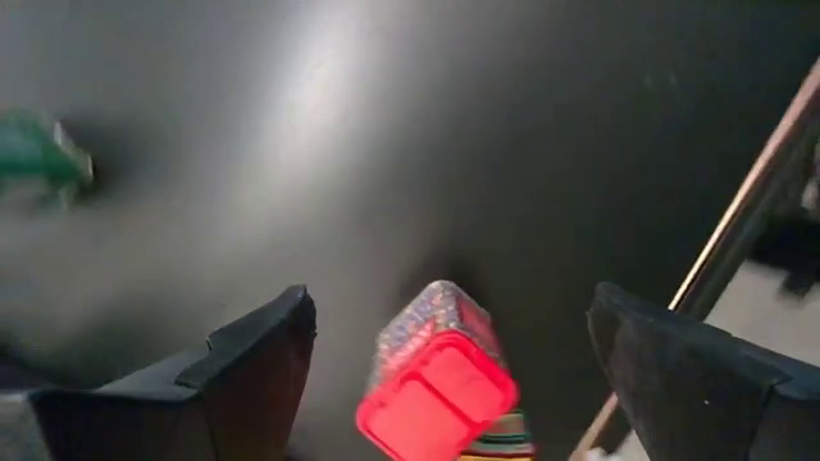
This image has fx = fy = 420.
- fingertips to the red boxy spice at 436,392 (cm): 9.0
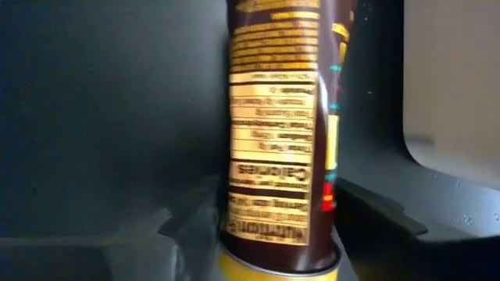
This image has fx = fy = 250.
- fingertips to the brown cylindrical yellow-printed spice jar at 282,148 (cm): 3.0
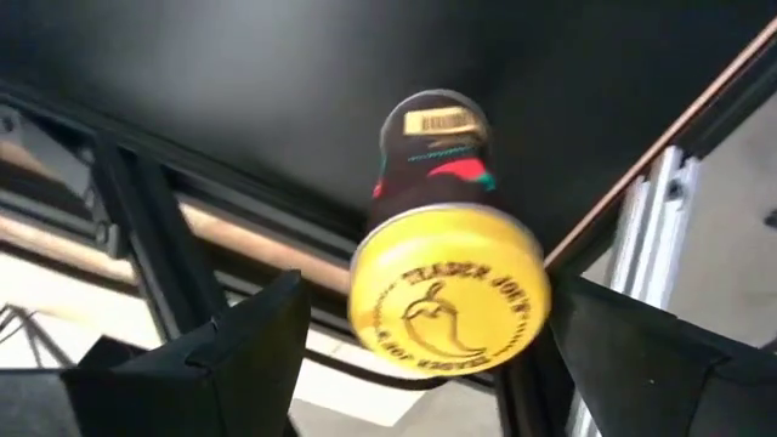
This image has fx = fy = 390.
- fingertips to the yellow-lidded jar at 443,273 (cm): 2.4
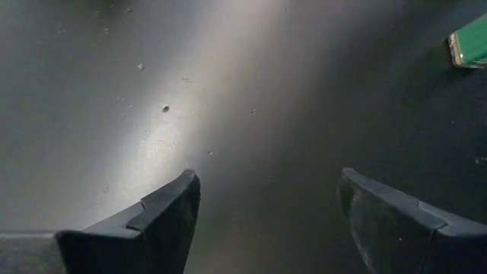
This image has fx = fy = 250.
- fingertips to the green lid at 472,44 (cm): 30.9
